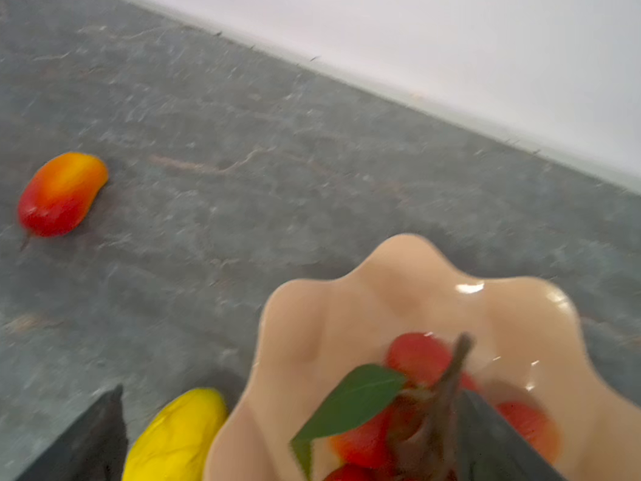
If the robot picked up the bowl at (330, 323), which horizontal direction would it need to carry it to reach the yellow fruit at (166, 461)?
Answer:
left
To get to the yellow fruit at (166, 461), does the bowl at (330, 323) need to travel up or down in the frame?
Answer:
down
